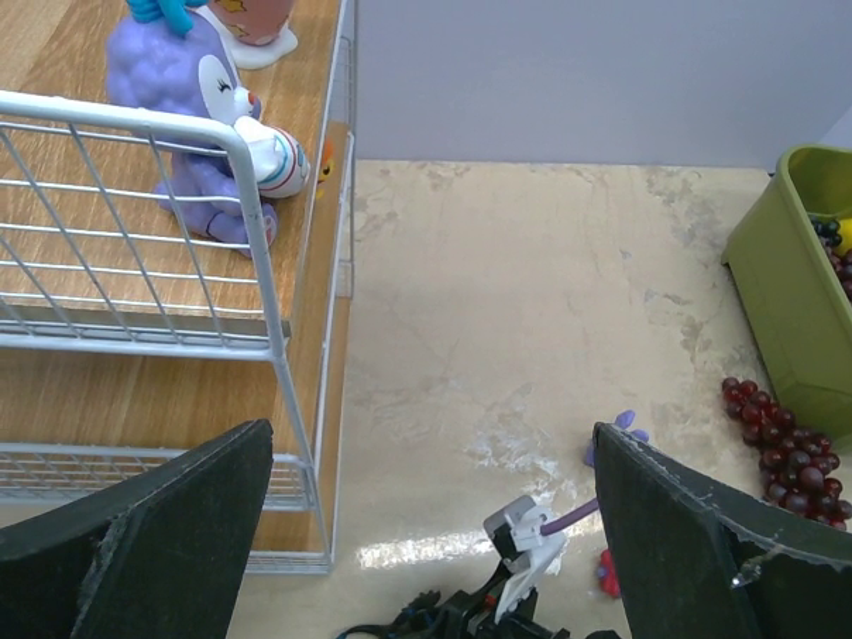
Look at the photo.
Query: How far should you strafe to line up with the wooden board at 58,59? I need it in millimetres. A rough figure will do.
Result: left: 127 mm
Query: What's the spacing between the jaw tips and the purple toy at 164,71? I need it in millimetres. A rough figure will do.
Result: 105 mm
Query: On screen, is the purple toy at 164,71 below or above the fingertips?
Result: above
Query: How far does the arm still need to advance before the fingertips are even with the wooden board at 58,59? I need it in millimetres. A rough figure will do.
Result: 115 mm
